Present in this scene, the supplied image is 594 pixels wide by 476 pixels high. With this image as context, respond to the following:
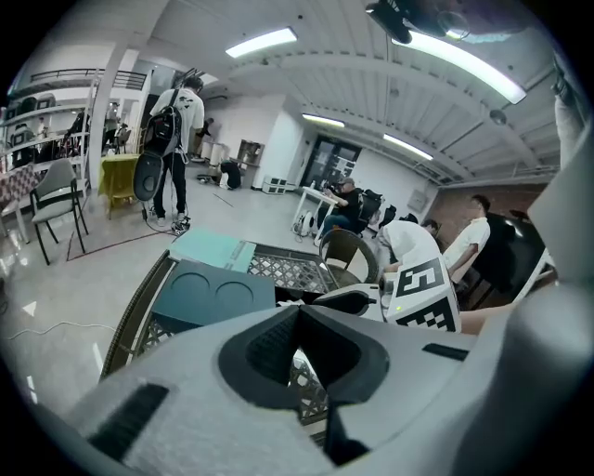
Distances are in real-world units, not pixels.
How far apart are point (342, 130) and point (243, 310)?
16.399 ft

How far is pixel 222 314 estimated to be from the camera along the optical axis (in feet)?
0.72

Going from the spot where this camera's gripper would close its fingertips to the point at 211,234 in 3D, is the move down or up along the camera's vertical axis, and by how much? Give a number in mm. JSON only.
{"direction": "up", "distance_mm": 62}

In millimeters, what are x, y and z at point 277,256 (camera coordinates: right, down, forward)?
(-84, 77, 566)

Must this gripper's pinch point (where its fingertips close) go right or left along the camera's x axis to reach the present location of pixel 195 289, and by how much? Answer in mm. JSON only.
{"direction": "left", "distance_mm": 214}

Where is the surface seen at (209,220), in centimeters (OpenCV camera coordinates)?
(-124.2, -23.2, 177.5)

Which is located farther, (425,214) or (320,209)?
(425,214)

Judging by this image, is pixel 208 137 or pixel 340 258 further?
pixel 208 137

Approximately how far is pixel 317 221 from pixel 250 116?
3.86 metres

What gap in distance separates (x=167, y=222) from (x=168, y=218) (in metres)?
0.13

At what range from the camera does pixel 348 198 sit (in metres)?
2.13

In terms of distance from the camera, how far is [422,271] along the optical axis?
0.12 meters

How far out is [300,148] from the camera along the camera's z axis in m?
4.47

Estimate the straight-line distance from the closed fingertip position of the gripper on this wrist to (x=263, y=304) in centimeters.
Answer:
20.4

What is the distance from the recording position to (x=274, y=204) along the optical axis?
3341 millimetres

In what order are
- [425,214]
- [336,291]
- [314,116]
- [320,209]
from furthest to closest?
1. [425,214]
2. [314,116]
3. [320,209]
4. [336,291]

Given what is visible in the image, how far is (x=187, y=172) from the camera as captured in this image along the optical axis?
111.28 inches

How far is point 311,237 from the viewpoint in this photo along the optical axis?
250.7 centimetres

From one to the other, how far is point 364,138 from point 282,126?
7.887ft

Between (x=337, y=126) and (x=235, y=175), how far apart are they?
11.091ft

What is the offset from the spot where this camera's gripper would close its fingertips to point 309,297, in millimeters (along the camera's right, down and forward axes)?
(28, 128, 294)

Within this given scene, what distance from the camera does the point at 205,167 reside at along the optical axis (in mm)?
3366

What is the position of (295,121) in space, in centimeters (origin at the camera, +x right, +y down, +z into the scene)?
(-6.2, -357.4, 359.2)

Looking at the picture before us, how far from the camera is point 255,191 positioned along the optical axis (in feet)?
12.33

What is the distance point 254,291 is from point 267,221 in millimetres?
2217

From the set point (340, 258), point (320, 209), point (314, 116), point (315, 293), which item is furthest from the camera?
point (314, 116)
